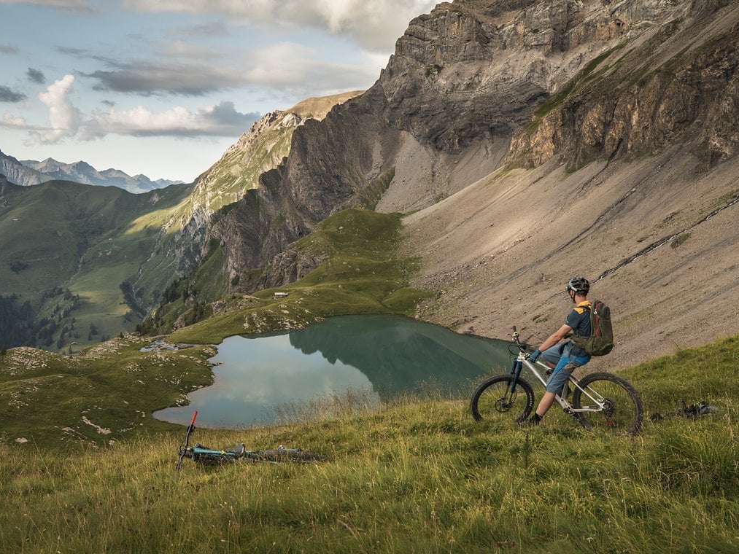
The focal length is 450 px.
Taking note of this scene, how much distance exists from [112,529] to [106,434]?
51978mm

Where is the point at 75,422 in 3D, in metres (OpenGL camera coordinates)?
(-32.53, -16.10, -49.03)

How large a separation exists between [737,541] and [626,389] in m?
7.90

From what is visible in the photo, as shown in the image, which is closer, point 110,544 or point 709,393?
point 110,544

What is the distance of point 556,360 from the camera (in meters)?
13.0

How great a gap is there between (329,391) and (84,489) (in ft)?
189

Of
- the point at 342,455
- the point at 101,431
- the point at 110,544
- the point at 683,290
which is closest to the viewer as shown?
the point at 110,544

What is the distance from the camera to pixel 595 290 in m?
75.7

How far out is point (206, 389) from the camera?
70508mm

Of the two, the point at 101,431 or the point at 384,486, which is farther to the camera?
the point at 101,431

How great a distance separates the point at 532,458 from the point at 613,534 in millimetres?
4028

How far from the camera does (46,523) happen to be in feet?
22.3

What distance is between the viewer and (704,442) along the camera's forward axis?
6.61m

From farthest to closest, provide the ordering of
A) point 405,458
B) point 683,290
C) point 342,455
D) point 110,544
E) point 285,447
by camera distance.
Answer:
point 683,290 → point 285,447 → point 342,455 → point 405,458 → point 110,544

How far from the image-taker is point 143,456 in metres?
13.6

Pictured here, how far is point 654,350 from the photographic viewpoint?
158 feet

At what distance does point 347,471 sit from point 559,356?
7.49 m

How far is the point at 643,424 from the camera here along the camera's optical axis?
11.1 metres

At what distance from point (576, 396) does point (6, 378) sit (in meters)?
76.7

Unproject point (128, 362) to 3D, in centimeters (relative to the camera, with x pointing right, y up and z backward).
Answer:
(-3966, -1412, -7325)

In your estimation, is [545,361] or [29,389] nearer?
[545,361]

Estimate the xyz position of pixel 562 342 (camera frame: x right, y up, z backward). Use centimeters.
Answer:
(533, -181, -1270)

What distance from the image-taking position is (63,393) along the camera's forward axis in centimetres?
5581
